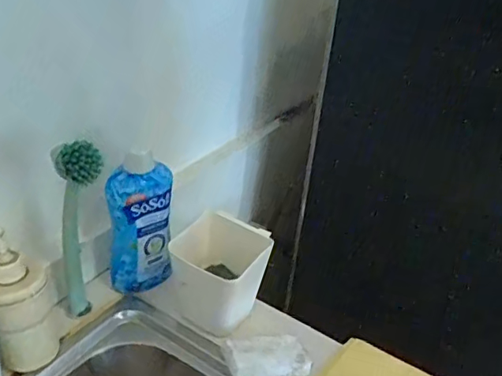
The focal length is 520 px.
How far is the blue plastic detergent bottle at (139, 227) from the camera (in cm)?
72.0
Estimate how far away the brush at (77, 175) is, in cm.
65.1
